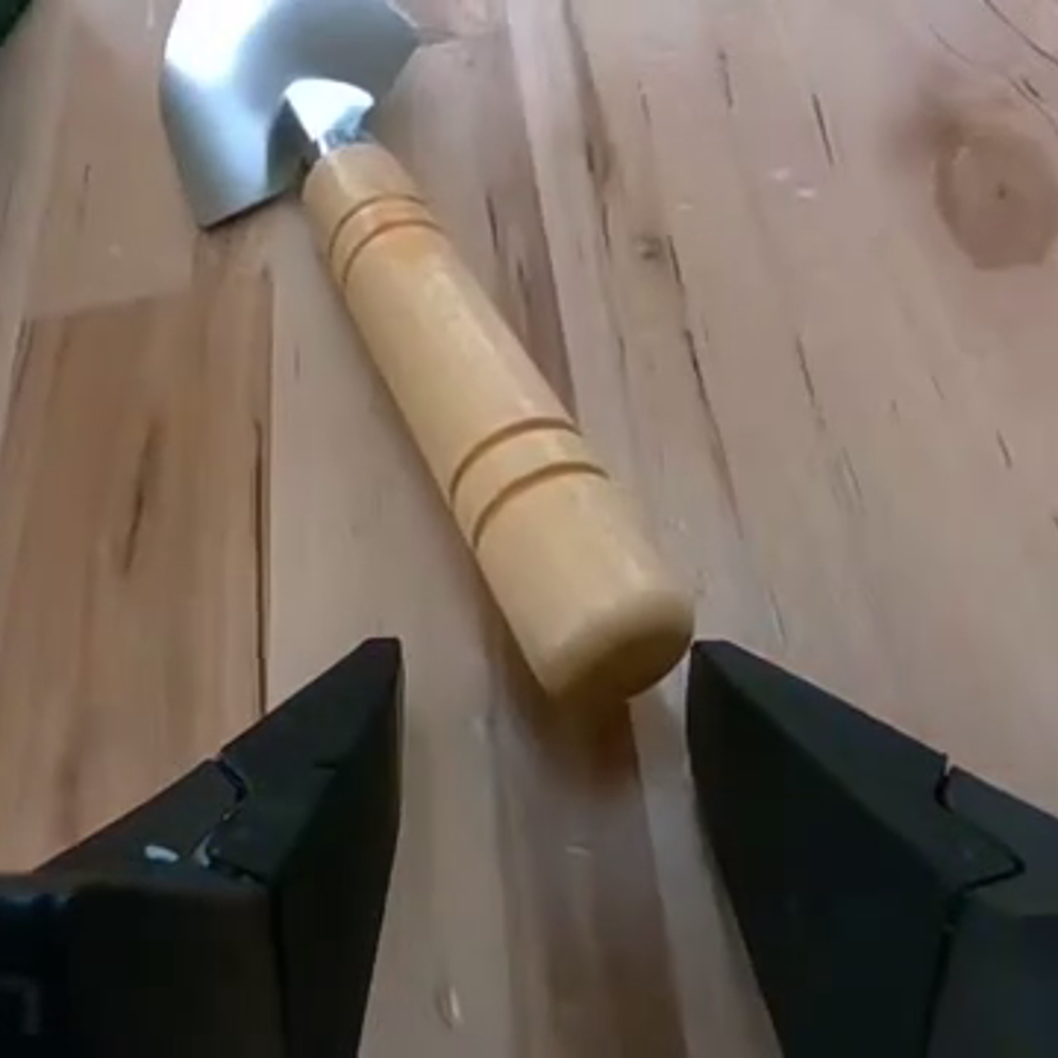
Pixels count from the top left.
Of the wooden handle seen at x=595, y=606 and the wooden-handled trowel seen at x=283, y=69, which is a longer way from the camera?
wooden-handled trowel

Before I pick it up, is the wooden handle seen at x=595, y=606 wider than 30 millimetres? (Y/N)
N.

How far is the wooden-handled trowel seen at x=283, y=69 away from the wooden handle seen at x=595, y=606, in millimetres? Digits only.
119

